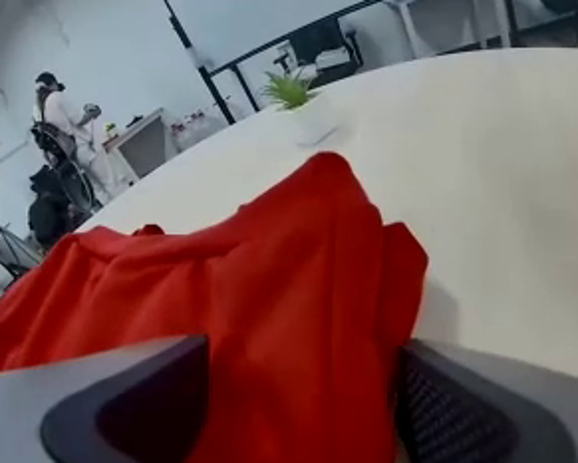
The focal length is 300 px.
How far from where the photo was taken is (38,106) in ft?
6.616

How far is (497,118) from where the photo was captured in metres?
0.201

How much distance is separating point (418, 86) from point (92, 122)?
2838 mm

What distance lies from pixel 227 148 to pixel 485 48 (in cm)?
304.1

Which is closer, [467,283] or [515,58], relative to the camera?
[467,283]

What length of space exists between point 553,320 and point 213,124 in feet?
10.171

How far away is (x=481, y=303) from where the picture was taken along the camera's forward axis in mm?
114

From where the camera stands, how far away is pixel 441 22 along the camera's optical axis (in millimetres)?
2156

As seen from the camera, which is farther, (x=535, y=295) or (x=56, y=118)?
(x=56, y=118)

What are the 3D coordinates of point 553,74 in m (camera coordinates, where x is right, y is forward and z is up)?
(0.258, 0.206, 0.146)

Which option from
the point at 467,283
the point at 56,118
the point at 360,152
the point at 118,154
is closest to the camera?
the point at 467,283

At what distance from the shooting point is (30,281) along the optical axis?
24.6cm

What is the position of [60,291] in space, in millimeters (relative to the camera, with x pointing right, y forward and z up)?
(-195, 224, -55)

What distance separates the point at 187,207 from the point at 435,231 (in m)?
0.282

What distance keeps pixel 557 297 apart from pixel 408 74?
374 millimetres

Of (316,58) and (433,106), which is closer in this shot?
(433,106)

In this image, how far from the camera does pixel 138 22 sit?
8.218 feet

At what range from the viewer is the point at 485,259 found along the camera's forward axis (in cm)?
12.7

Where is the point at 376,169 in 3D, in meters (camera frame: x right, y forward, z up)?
(0.069, 0.227, 0.048)

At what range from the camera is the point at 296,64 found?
226.1cm

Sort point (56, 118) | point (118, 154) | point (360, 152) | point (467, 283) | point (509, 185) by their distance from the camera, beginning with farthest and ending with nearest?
point (118, 154) → point (56, 118) → point (360, 152) → point (509, 185) → point (467, 283)

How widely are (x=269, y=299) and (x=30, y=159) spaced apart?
5.307 meters

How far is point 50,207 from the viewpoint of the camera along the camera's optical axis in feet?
11.451
